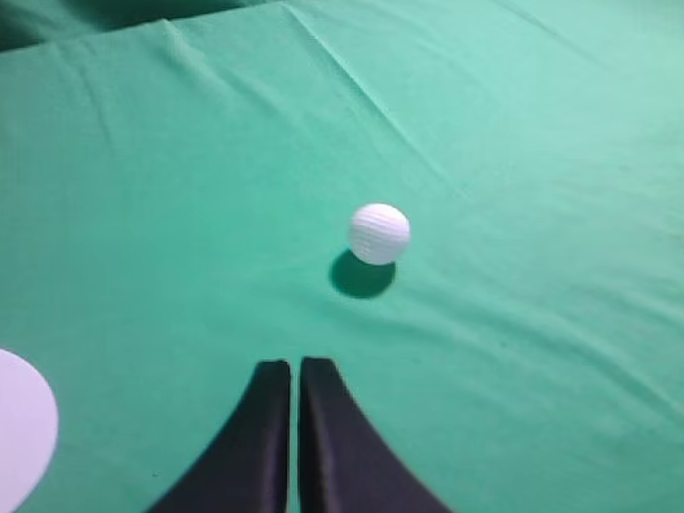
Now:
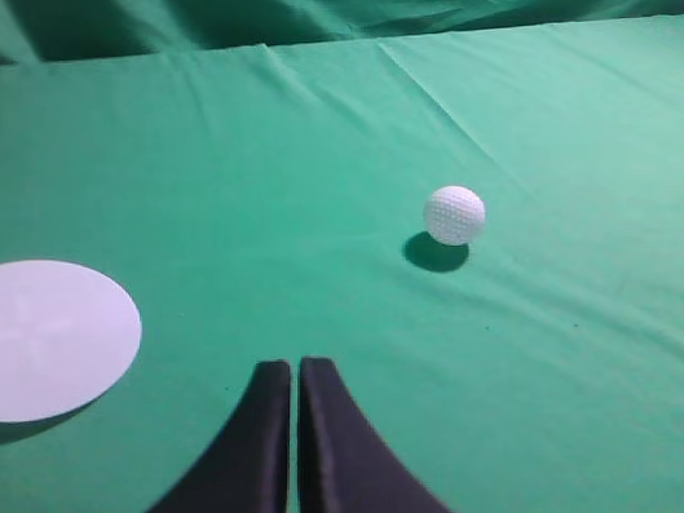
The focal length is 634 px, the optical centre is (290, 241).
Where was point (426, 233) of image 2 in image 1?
[351, 252]
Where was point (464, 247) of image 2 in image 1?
[391, 265]
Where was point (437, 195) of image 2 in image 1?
[362, 217]
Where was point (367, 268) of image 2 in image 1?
[293, 301]
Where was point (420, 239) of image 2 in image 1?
[346, 260]
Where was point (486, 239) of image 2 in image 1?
[413, 252]
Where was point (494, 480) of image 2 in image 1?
out of view
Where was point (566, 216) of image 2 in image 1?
[491, 211]
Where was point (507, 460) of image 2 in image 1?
out of view
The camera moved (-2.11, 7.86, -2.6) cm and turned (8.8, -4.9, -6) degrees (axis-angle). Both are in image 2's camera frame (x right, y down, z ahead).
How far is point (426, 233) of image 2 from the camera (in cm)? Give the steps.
Match in image 1: (351, 252)
Lens distortion: small
Without the rotation = (351, 252) rotated by (-8.8, 4.9, 6) degrees = (401, 360)
Parallax in y = 360 - 233 = 127 px
Pixels from centre = 360 - 241 = 119 px
Depth = (focal length * move down - pixels from centre * move ahead) / parallax = (634 * 7.86 - 119 * (-2.6)) / 127 = (4983.24 - (-309.4)) / 127 = 5292.64 / 127 = 41.7 cm
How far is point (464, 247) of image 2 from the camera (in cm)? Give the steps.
Match in image 1: (391, 265)
Lens distortion: small
Without the rotation = (391, 265) rotated by (-8.8, 4.9, 6) degrees = (442, 379)
Parallax in y = 379 - 247 = 132 px
Pixels from centre = 379 - 241 = 138 px
Depth = (focal length * move down - pixels from centre * move ahead) / parallax = (634 * 7.86 - 138 * (-2.6)) / 132 = (4983.24 - (-358.8)) / 132 = 5342.04 / 132 = 40.5 cm
